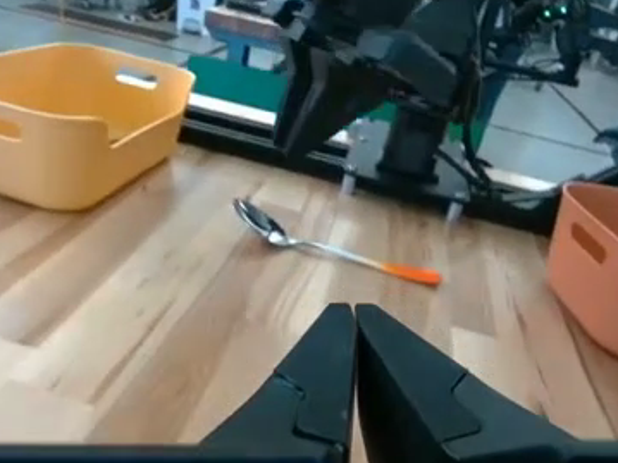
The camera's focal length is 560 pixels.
Q1. The point at 250,255 — depth? Use inches. Format: JSON
A1. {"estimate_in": 16.3}

Q2. For this image, determine the depth of the point at 522,126. Use inches. Format: JSON
A2. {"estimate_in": 158.4}

Q3. Estimate the real-world distance between the point at 97,214 and the point at 546,16. Use inches. Format: JSON
A3. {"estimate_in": 59.2}

Q4. How far away does the point at 255,362 sit from the point where this was shot? Use inches. Format: JSON
A4. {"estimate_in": 12.3}

Q5. Measure the point at 255,362 to the point at 136,98, straight line. Use inches. Format: JSON
A5. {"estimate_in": 13.1}

Q6. What depth would a depth sensor at the camera report for the point at 546,16? Use inches. Format: JSON
A6. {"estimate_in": 60.6}

Q7. For the point at 136,98 and the point at 140,207, whose distance to the camera is larger? Format: JSON
A7. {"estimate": "point at 136,98"}

Q8. What's the distance from my viewpoint to the point at 97,214? Use inches. Format: JSON
A8. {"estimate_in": 16.6}

